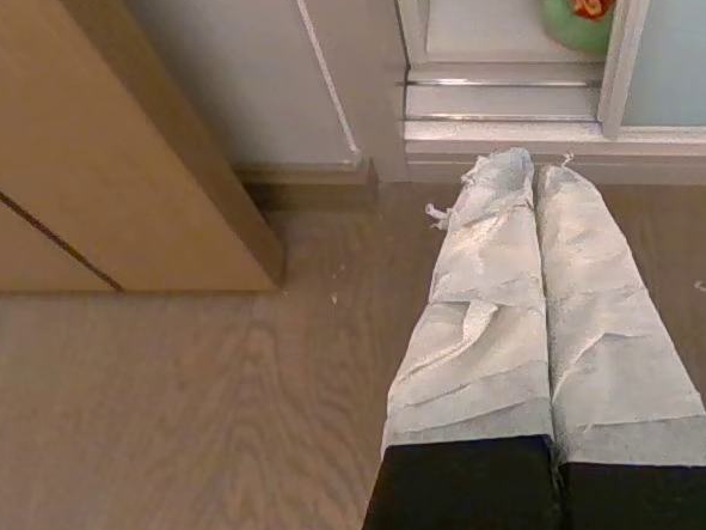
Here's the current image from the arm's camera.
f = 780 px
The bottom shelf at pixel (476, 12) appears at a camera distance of 79.1 cm.
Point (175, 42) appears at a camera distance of 60.0 cm.
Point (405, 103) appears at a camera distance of 77.2 cm.
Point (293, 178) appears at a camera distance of 79.0 cm.
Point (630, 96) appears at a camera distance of 68.6 cm.
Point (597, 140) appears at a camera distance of 73.3 cm.
